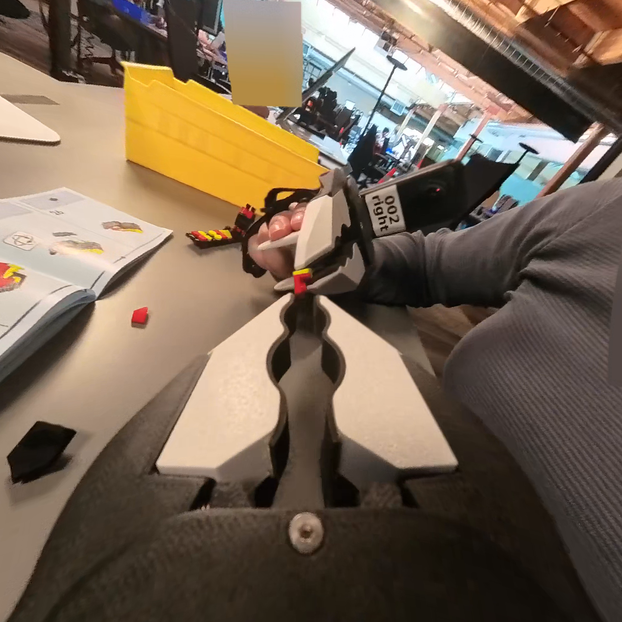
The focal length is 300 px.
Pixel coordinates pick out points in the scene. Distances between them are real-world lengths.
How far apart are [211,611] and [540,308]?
0.307m

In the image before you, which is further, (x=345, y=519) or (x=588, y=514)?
(x=588, y=514)

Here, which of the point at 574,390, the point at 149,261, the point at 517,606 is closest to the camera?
the point at 517,606

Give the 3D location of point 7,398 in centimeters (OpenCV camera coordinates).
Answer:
(-14.1, 4.1, 13.7)

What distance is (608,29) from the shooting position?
4.209 metres

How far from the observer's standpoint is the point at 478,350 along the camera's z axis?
281 millimetres

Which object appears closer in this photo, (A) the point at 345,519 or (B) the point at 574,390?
(A) the point at 345,519

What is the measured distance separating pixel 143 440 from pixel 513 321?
0.974ft

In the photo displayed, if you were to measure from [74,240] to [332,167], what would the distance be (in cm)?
146.3

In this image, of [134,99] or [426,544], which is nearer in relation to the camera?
[426,544]

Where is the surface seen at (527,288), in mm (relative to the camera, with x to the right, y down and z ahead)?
(205, -21, 288)

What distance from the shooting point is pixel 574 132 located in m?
5.180

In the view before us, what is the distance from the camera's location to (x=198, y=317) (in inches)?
9.30

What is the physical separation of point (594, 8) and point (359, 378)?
6.477 m

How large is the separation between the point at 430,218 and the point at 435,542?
0.251m

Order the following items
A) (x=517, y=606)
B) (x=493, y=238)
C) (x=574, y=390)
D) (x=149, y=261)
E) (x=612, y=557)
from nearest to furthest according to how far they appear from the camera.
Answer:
(x=517, y=606), (x=612, y=557), (x=574, y=390), (x=149, y=261), (x=493, y=238)

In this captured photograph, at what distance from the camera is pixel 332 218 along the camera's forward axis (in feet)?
0.581

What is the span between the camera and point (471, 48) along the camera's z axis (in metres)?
4.790

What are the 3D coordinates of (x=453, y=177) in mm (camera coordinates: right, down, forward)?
(108, -100, 235)

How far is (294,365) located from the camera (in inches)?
9.57

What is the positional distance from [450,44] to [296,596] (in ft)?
21.591

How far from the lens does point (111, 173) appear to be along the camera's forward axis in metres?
0.362

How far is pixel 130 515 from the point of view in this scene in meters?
0.054
